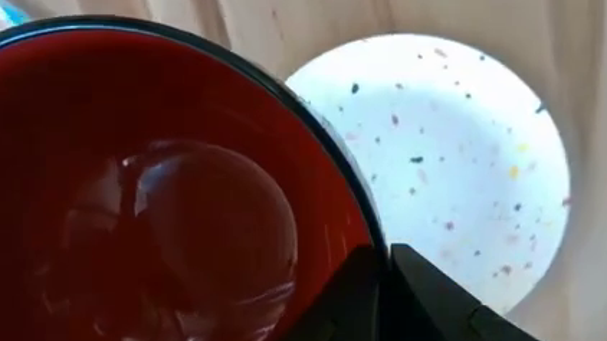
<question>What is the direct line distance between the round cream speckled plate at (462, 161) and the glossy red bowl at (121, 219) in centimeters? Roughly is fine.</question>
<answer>approx. 21 centimetres</answer>
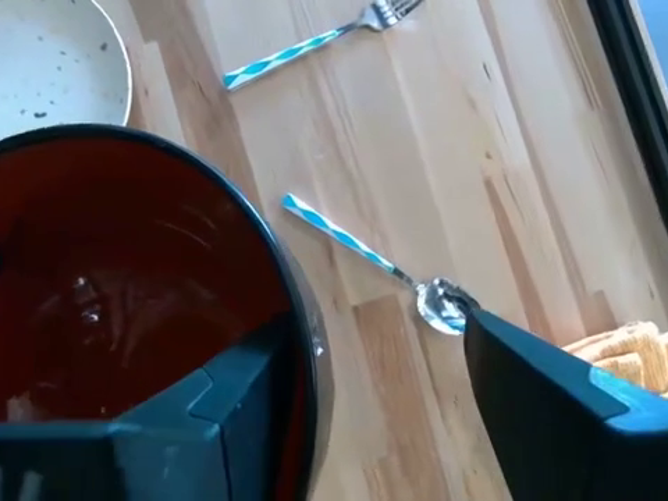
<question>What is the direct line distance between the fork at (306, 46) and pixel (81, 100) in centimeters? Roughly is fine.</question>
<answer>approx. 19 centimetres</answer>
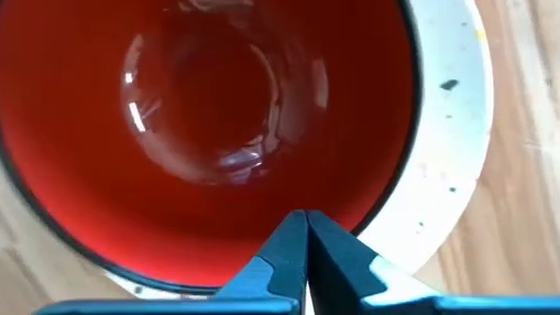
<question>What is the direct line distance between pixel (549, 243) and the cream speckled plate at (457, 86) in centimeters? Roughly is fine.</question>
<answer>approx. 10 centimetres</answer>
